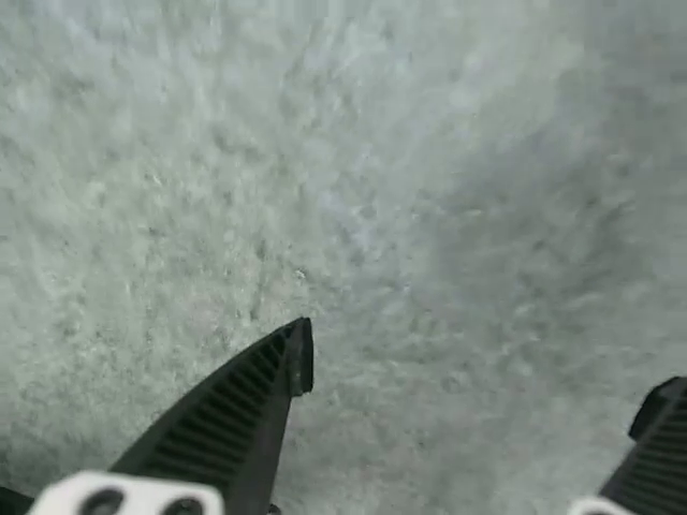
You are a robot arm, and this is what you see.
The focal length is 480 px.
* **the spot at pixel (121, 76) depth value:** 18.6 cm
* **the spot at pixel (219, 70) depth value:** 18.7 cm
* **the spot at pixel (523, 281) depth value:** 21.4 cm
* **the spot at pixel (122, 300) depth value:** 20.9 cm
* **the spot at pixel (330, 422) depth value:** 22.8 cm
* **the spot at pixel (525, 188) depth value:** 20.4 cm
